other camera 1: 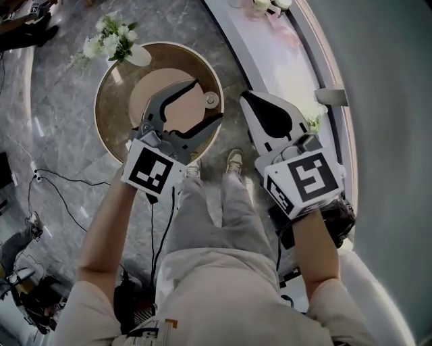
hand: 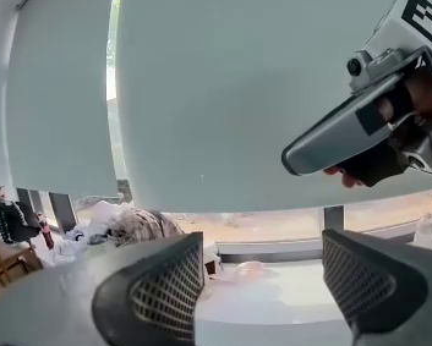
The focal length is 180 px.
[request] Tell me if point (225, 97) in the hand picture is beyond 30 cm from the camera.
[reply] yes
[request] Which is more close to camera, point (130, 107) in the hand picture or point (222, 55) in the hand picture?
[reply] point (222, 55) in the hand picture
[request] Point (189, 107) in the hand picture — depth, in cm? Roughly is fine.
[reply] 63 cm
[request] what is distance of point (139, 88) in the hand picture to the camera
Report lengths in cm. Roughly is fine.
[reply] 69 cm
